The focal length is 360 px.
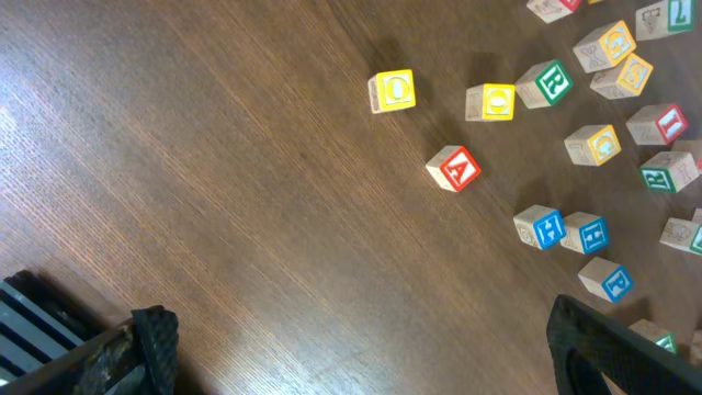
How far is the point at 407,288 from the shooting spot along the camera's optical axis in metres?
0.353

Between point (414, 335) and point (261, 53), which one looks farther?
point (414, 335)

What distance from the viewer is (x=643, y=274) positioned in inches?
16.07

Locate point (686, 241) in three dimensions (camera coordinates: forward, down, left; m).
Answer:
(0.380, 0.047, -0.361)

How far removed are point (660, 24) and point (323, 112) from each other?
33.3 centimetres

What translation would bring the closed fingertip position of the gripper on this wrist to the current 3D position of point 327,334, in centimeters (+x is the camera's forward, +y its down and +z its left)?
(24.9, 9.8, 2.2)

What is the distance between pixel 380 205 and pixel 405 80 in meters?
0.113

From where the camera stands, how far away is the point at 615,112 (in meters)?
0.369

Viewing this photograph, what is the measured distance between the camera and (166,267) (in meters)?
0.306

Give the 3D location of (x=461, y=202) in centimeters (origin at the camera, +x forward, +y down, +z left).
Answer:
(35.1, 0.4, -10.8)

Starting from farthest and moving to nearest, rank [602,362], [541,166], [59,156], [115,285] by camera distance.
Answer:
[541,166] → [115,285] → [59,156] → [602,362]

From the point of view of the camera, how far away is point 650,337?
39.2 centimetres

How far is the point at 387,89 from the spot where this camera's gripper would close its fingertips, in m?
0.231

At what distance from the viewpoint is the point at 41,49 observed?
26.5cm

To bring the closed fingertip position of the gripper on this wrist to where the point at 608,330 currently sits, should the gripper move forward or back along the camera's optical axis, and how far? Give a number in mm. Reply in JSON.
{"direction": "back", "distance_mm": 22}

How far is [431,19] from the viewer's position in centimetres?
31.9

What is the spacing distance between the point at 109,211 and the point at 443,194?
294 mm

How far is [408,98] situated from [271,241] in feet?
0.566

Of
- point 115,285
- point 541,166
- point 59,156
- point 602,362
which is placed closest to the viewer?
point 602,362

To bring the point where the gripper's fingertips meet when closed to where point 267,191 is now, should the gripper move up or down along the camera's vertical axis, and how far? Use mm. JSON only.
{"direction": "up", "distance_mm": 40}

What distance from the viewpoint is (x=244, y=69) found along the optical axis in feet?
0.967

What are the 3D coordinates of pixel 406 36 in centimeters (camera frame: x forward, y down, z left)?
(31.6, -14.4, -4.9)

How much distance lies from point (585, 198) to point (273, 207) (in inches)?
12.78

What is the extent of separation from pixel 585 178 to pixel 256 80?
345 millimetres

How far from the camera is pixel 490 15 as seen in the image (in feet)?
1.078

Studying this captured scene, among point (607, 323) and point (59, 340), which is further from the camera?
point (59, 340)
